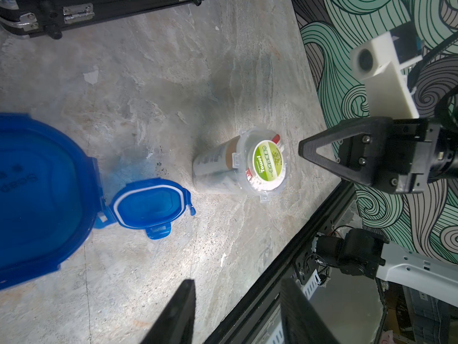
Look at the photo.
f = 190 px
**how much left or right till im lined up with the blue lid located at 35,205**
Left by 11.2 cm

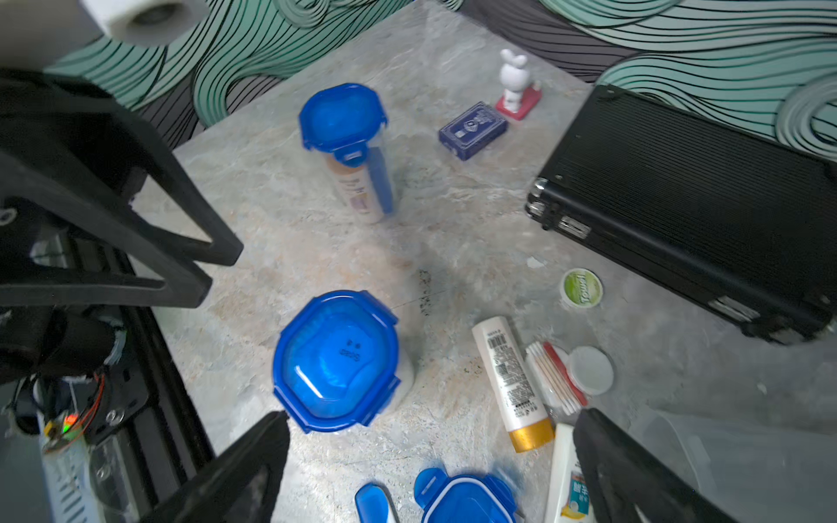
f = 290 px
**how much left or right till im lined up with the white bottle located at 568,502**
Right by 13.1 cm

